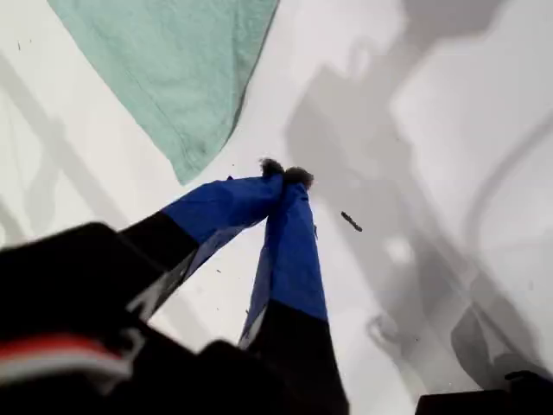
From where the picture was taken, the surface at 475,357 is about 23.3 cm away.
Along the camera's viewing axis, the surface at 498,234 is 20.9 cm out.
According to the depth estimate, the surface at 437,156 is 21.3 cm from the camera.
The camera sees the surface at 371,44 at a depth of 21.5 cm.
